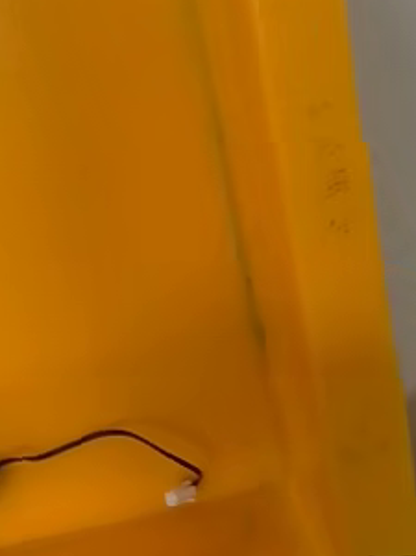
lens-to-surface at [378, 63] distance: 185 mm
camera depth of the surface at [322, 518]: 172 mm
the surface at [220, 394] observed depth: 212 mm
